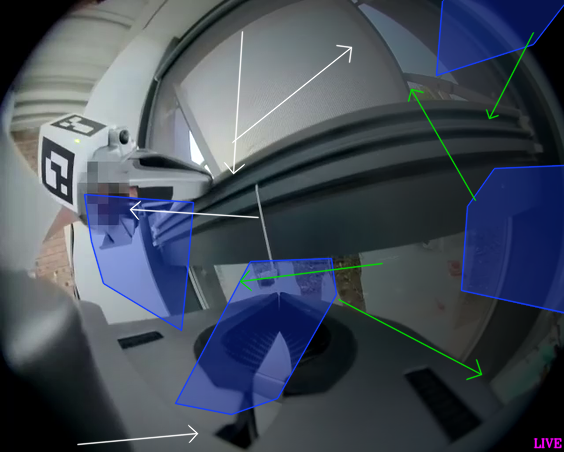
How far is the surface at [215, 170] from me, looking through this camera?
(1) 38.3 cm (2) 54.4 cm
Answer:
2
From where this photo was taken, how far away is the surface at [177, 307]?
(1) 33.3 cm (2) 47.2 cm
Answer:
1
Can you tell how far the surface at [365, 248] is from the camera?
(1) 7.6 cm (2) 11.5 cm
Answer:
2
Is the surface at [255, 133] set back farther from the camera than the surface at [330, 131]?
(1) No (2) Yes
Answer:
2
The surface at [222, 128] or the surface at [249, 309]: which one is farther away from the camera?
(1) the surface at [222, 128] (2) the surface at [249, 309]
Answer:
1
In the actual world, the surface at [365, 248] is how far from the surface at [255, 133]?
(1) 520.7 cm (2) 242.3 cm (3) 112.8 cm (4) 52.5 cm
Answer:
4
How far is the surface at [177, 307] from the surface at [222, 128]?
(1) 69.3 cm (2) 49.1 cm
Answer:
1
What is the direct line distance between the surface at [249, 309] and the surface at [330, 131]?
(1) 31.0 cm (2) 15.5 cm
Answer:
2
